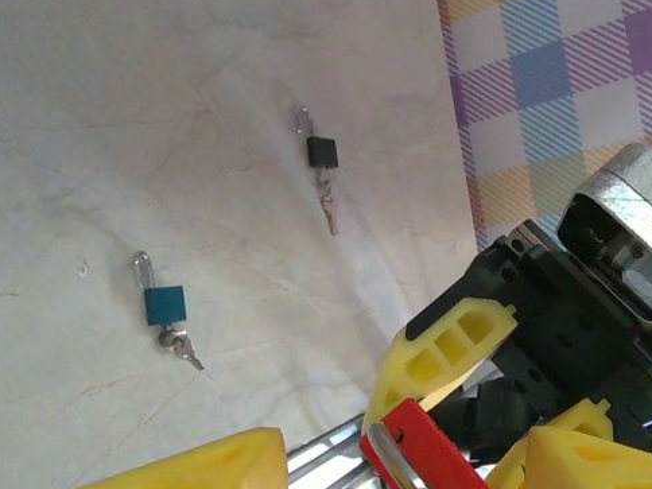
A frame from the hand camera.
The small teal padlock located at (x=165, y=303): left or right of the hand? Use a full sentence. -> For alignment with the small teal padlock located at (x=165, y=303), the direction of travel is left.
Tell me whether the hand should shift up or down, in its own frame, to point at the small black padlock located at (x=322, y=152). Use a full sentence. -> For pointing at the small black padlock located at (x=322, y=152), the required vertical shift in gripper coordinates is down.
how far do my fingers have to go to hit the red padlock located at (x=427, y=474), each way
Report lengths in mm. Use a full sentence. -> In the end effector's own frame, reaching the red padlock located at (x=427, y=474) takes a move of 7 mm to the right, 45 mm down and 35 mm forward.
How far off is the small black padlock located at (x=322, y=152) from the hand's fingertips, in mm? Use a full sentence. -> The separation between the fingertips and the small black padlock located at (x=322, y=152) measures 444 mm.
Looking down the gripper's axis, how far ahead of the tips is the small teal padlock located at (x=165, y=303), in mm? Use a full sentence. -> The small teal padlock located at (x=165, y=303) lies ahead of the gripper tips, along the gripper axis, by 230 mm.
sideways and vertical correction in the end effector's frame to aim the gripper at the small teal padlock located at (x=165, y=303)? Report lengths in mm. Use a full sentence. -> The alignment correction needed for the small teal padlock located at (x=165, y=303) in the gripper's frame is 154 mm to the left and 109 mm down.
